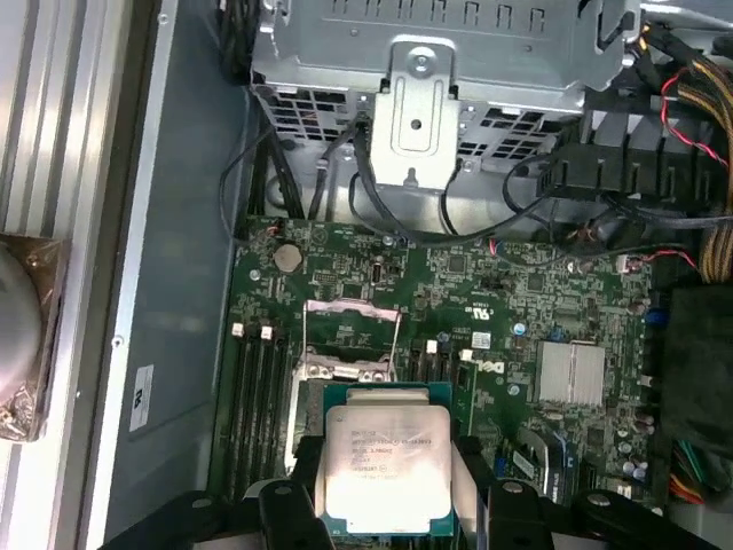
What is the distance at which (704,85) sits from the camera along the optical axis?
249 millimetres

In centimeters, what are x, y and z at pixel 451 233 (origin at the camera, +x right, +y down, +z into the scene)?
(6.7, -3.6, 34.6)

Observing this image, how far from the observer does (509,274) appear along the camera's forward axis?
33.1 centimetres

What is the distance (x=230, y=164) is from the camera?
310 millimetres

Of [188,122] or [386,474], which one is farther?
[188,122]

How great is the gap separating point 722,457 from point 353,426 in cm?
23.4

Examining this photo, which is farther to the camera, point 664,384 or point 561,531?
point 664,384

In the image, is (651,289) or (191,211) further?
(651,289)

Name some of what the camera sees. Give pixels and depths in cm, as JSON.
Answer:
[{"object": "cpu", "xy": [384, 464], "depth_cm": 15.2}]

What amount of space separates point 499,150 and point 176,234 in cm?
22.7

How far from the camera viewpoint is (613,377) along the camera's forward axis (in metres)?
0.324

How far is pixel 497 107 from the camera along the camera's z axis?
0.861 feet

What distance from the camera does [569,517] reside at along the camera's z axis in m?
0.108

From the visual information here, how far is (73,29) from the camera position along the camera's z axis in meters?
0.372

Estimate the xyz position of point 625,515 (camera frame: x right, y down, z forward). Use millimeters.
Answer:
(58, 52, 100)

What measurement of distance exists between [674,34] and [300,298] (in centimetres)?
27.9

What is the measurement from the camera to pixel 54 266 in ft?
1.147

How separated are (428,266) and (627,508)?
23.8 cm
